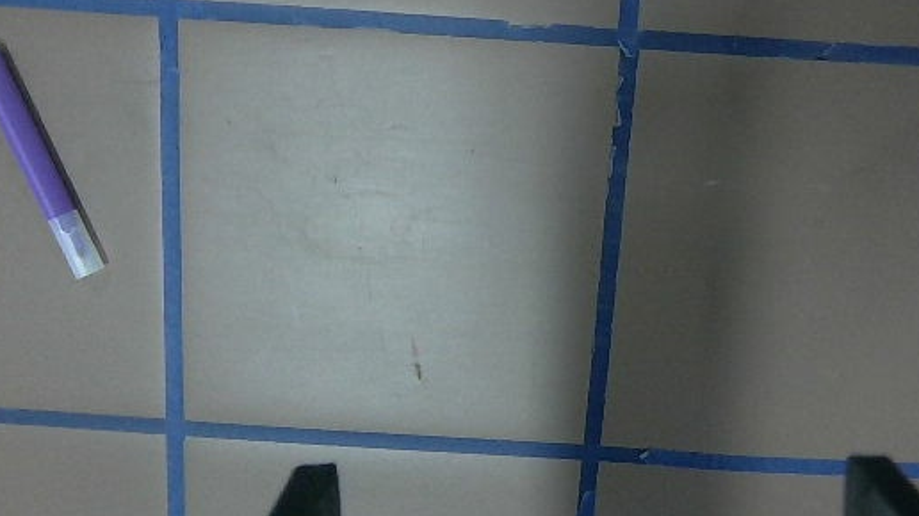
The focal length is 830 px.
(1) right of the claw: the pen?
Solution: Nope
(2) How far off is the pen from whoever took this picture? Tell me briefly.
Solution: The pen lies at roughly 436 mm from the camera.
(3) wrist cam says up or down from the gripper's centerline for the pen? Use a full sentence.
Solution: To aim directly at the pen, the end effector must shift, in its own camera frame, up.
